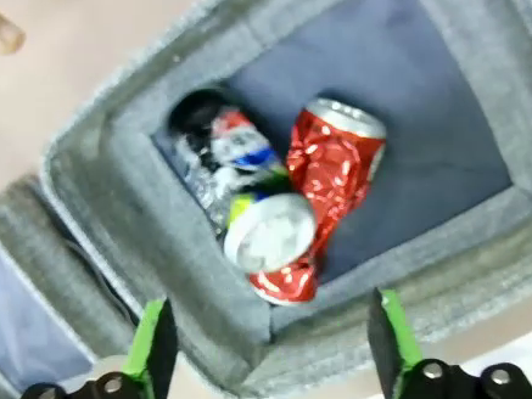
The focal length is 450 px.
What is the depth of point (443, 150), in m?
0.27
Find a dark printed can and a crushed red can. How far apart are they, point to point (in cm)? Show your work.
Dark printed can: pixel (229, 166), depth ≈ 25.4 cm
Crushed red can: pixel (337, 144), depth ≈ 24.3 cm
Offset in the image plane ≈ 6.1 cm
Depth offset = 25.4 - 24.3 = 1.1 cm
Total distance = √(offset in the image plane² + depth offset²) = √(6.1² + 1.1²) = 6.2 cm
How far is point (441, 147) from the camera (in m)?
0.27
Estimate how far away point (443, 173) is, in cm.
27.8
